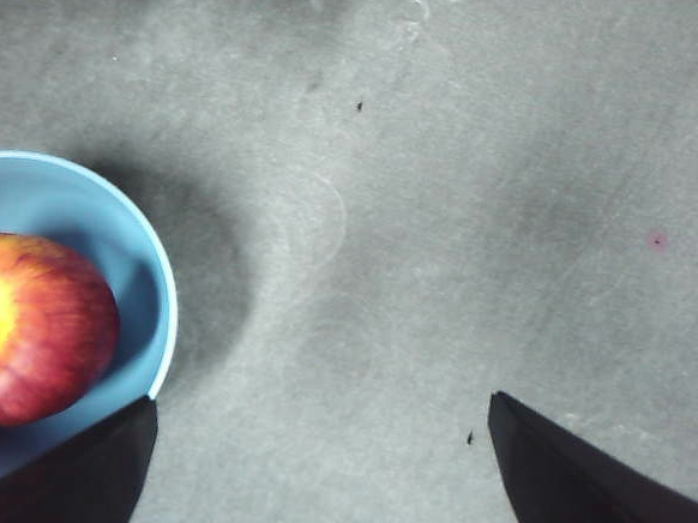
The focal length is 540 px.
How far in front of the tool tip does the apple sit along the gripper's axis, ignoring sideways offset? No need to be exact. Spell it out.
fifty-eight millimetres
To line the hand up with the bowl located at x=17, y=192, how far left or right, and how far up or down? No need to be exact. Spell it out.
one hundred twenty-three millimetres left, then twenty-seven millimetres up
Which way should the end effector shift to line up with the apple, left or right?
left
